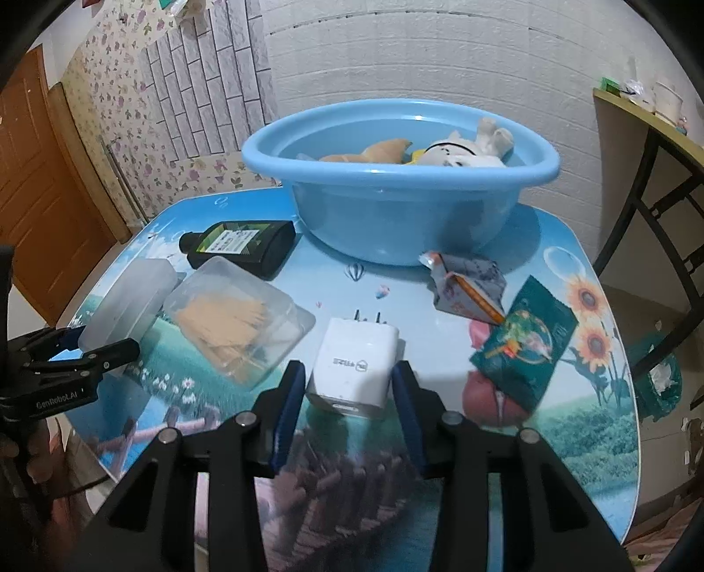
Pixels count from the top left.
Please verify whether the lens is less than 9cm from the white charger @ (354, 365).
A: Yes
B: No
B
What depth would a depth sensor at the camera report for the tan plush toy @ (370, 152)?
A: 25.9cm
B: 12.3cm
A
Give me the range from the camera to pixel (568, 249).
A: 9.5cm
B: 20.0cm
B
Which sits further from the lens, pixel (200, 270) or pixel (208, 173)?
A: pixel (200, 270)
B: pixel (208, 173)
B
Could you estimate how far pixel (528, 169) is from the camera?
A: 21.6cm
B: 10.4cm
B
